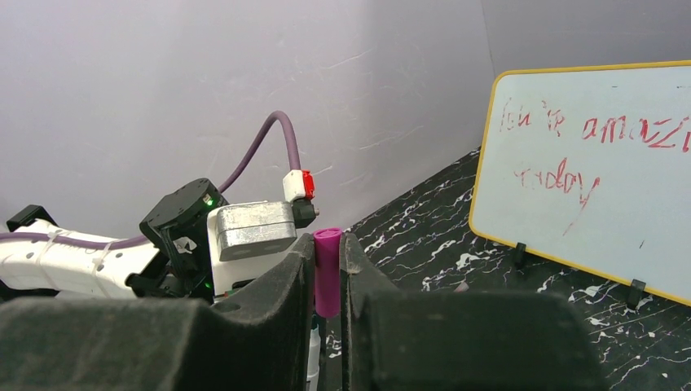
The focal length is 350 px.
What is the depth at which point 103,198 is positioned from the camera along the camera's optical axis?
645 millimetres

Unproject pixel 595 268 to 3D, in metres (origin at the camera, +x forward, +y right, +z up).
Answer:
(0.481, 0.343, -0.095)

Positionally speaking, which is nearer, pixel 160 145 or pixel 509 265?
pixel 509 265

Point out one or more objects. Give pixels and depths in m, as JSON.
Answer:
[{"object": "magenta pen cap", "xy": [328, 281], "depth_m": 0.141}]

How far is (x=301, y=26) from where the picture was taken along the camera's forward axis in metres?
0.64

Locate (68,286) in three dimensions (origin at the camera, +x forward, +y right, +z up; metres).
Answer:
(0.361, -0.288, -0.090)

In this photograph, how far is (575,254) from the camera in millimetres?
500

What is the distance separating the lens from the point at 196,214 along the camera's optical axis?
0.26m

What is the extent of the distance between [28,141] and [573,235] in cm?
86.1

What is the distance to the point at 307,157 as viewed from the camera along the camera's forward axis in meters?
0.75

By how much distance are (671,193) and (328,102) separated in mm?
554

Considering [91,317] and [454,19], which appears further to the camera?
[454,19]

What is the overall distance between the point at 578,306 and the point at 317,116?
55.0 centimetres

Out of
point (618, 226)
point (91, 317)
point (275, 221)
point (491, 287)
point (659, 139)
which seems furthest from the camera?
point (491, 287)

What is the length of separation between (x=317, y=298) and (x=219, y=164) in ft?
1.99

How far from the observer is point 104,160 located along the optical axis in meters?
0.62

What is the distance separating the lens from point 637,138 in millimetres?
441

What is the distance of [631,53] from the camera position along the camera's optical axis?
0.54 metres
